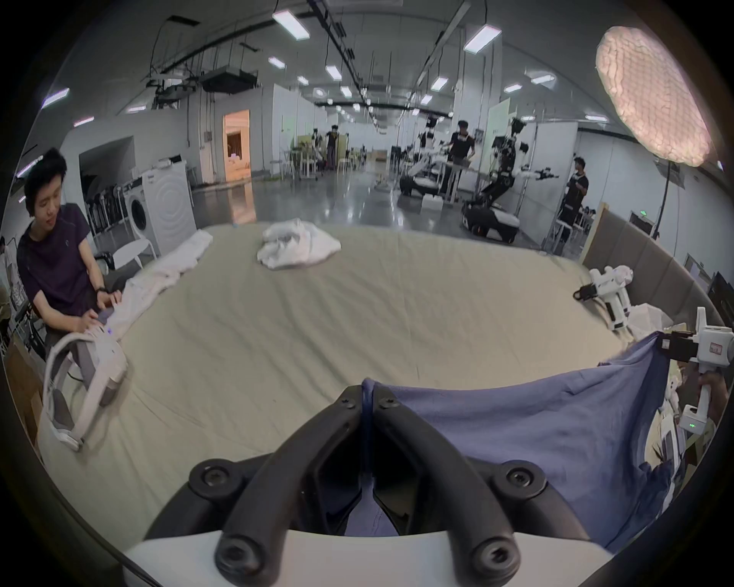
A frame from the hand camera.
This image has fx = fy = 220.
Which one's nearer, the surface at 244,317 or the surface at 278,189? the surface at 244,317
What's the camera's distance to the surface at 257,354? 31.8cm
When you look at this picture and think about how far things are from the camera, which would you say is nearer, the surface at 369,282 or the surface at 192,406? the surface at 192,406
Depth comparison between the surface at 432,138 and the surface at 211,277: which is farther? the surface at 432,138
